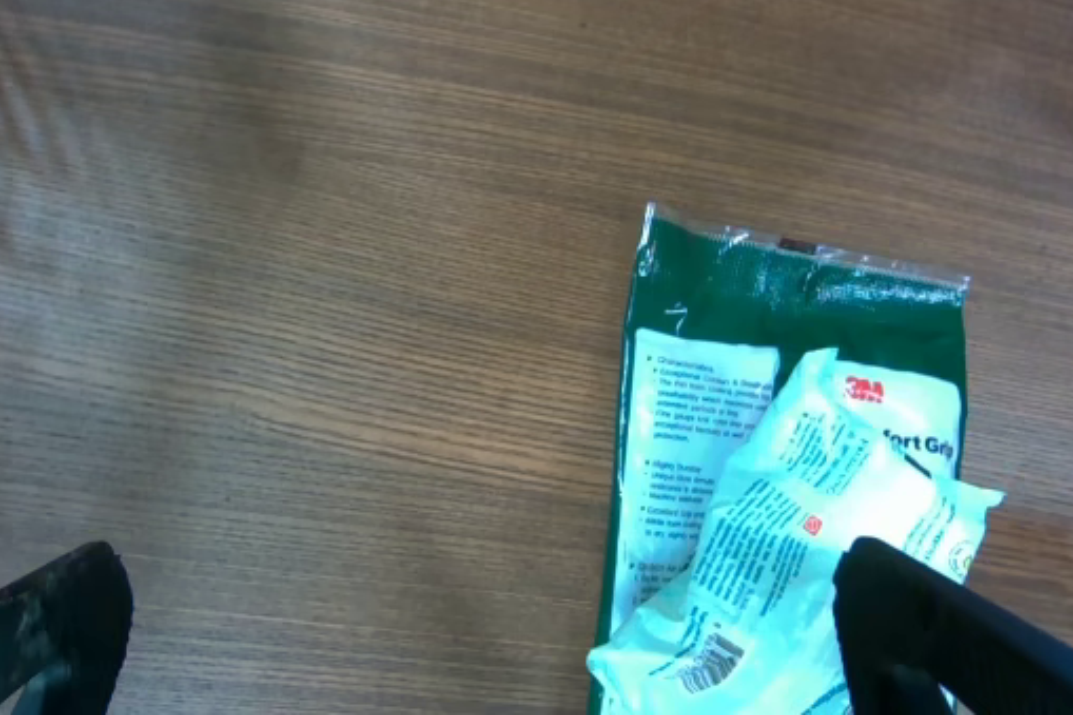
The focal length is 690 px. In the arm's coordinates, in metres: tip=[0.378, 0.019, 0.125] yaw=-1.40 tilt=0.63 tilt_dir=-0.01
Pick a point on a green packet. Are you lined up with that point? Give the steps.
Green packet: pixel (749, 296)
Where the gripper would land if lowered vertically: (429, 504)
Gap right in the picture ≈ 0.114 m
Gap up in the picture ≈ 0.075 m
Picture right, in the arm's axes = (cos(yaw), sin(yaw)) = (cos(-1.40), sin(-1.40)) = (0.170, -0.985)
Picture up, in the arm's axes = (-sin(yaw), cos(yaw)) = (0.985, 0.170)
Move = gap right × picture right + gap up × picture up = 0.114 × (0.170, -0.985) + 0.075 × (0.985, 0.170) = (0.093, -0.100) m
Goal = tip + move = (0.378, 0.019) + (0.093, -0.100) = (0.471, -0.081) m
Length of the move = √(0.093² + (-0.100)²) = 0.137 m
Lined up (within 0.02 m)? 0.137 ≥ 0.02, so no
